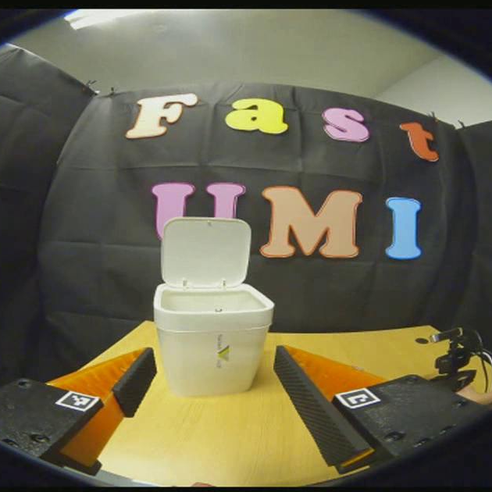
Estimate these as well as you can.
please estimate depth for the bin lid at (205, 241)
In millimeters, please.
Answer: Estimated at 516 mm.
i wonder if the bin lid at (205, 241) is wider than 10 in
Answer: nope
